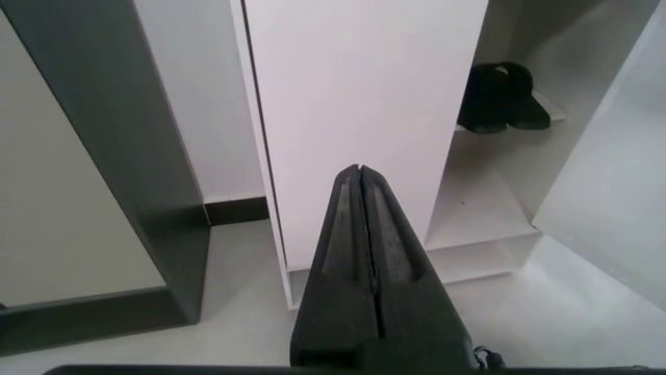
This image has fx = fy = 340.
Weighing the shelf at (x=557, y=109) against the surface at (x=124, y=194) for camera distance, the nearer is the surface at (x=124, y=194).
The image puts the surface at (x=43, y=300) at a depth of 48cm.
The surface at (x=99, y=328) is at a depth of 56cm.
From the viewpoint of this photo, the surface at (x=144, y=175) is 45cm away.
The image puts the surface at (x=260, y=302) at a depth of 63cm.
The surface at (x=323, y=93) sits 35cm from the camera.
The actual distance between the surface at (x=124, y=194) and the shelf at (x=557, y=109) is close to 60cm.
